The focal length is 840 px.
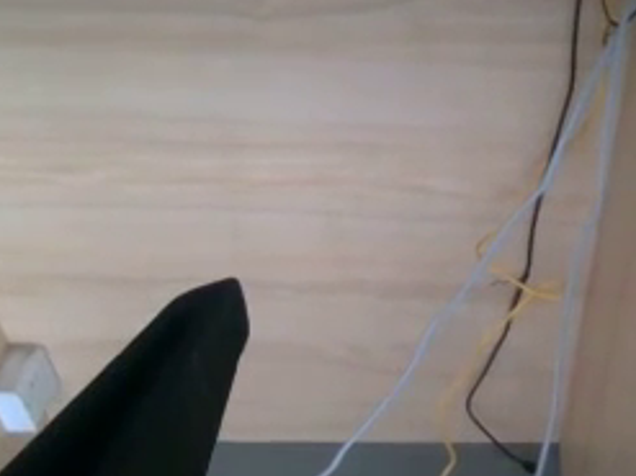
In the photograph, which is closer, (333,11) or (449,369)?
(333,11)

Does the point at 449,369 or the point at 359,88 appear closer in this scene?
the point at 359,88

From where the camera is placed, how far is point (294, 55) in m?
0.935

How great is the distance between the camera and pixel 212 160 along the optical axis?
1037 mm

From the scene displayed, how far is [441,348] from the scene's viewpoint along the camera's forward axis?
3.855ft

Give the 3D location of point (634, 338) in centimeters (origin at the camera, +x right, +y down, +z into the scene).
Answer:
(28.7, 9.1, 74.7)

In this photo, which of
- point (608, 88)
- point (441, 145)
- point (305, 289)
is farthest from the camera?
point (305, 289)

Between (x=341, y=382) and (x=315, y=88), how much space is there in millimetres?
470

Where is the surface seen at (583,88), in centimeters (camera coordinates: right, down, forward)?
(27.4, -15.6, 88.1)

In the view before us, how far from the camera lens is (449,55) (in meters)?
0.900

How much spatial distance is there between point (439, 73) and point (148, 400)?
846mm

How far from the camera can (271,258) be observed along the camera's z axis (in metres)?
1.117

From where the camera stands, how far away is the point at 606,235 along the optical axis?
91.6 cm

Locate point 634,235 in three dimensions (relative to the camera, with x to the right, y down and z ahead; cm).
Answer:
(29.5, -0.4, 77.5)

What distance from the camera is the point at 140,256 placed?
114.8 centimetres

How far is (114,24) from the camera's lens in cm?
94.9

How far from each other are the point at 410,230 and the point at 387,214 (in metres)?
0.035

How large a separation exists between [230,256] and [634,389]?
55.9cm

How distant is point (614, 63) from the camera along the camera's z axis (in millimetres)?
827

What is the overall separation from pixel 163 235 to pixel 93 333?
22.0cm

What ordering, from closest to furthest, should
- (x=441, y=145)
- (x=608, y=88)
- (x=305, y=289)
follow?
(x=608, y=88) < (x=441, y=145) < (x=305, y=289)

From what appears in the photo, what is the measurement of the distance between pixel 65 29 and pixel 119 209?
0.224 metres

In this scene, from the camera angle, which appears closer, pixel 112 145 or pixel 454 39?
pixel 454 39
